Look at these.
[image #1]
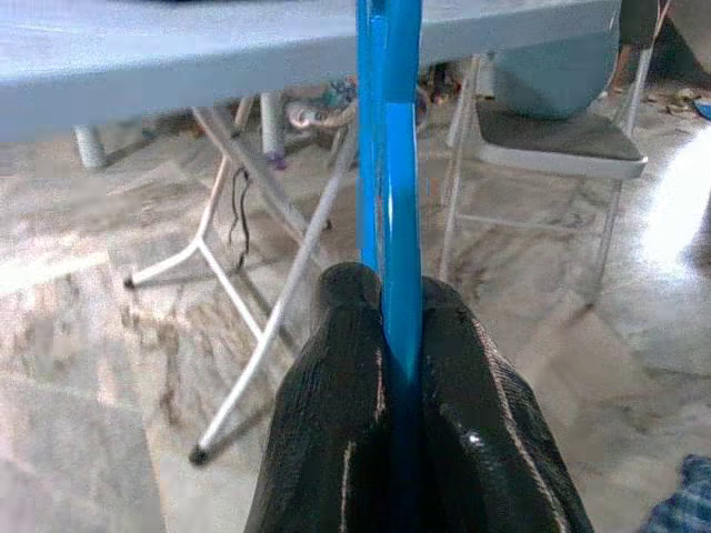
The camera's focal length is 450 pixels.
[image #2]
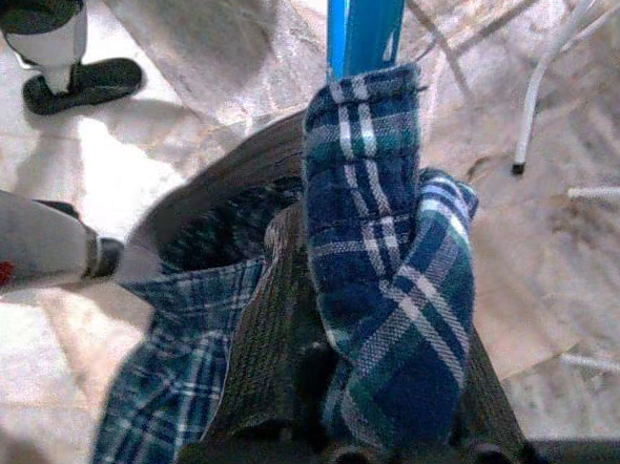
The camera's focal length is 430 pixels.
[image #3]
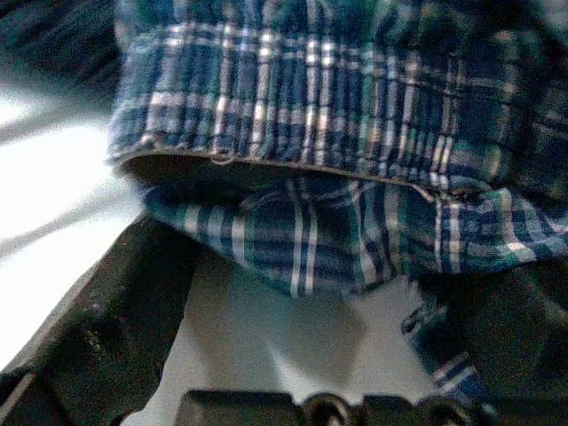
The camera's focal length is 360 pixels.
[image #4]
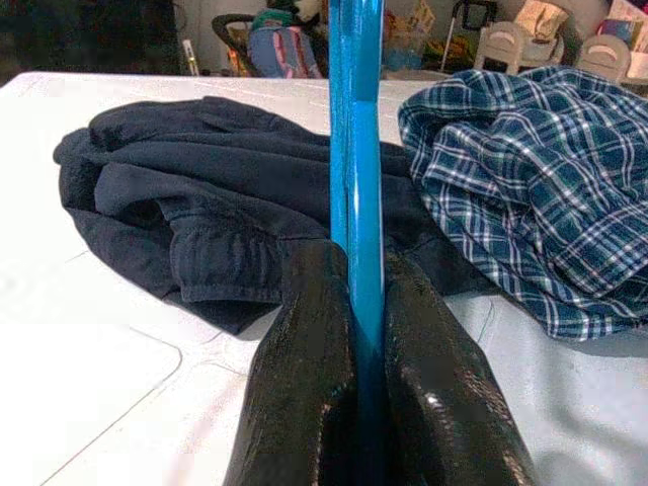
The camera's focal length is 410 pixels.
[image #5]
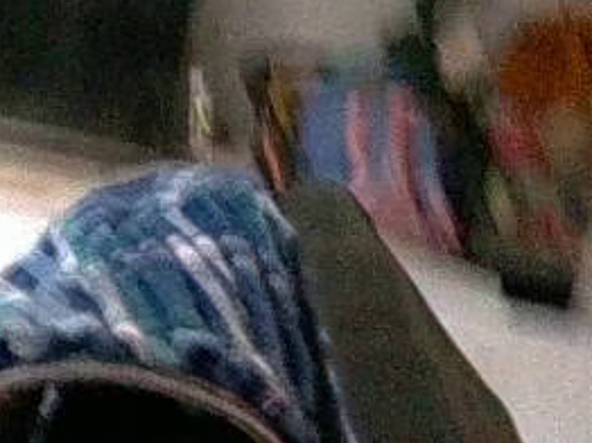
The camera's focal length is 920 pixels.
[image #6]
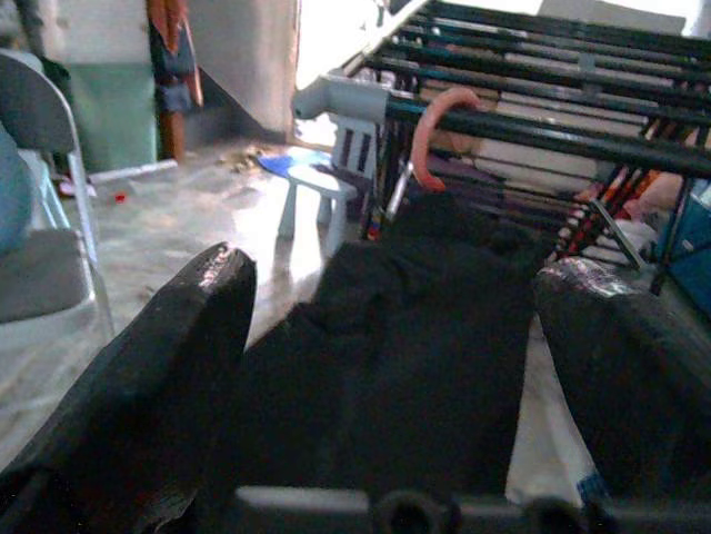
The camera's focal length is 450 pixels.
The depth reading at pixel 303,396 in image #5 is 6.6 centimetres.
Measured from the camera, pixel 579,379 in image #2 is 102.5 centimetres away.
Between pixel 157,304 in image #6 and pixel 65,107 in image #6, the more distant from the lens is pixel 65,107 in image #6.
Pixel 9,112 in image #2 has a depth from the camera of 68.1 centimetres.
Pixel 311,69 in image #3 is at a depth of 6.3 centimetres.
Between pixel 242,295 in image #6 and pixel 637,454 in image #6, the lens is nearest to pixel 637,454 in image #6.
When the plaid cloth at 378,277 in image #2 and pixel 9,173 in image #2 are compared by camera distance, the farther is pixel 9,173 in image #2.
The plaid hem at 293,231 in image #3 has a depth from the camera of 6.9 centimetres.
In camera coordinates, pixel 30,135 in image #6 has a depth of 86.5 centimetres.
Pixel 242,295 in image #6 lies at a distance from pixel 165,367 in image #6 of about 3.1 centimetres.
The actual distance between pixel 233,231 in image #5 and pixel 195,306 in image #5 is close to 1.0 centimetres.
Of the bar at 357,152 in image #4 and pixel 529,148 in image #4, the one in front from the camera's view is the bar at 357,152 in image #4.
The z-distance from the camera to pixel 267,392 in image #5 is 6.1 centimetres.
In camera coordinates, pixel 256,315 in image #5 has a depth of 6.5 centimetres.
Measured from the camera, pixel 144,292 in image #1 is 113.0 centimetres away.
